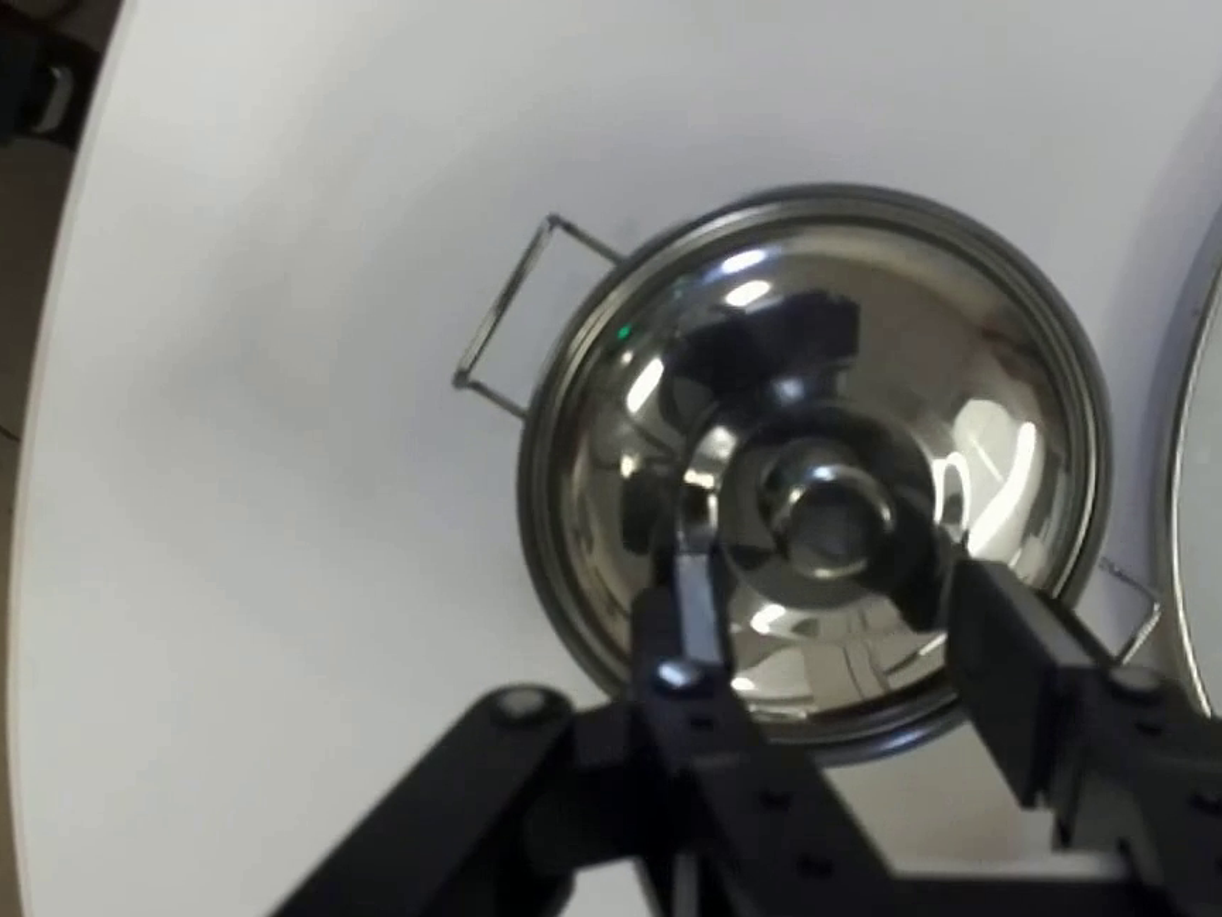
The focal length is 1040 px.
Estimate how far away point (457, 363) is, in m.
0.208
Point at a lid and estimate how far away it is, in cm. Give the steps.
Pixel: (824, 358)
Opposite edges: (542, 377), (1094, 542)
Span in the image = √((1094 − 542)² + (542 − 377)²) = 576 px
Actual span ≈ 10.3 cm
Depth = focal length × actual span ÷ span in the image = 1040 × 10.3 ÷ 576 = 18.6 cm
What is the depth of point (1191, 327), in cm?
19.9
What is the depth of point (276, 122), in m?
0.196
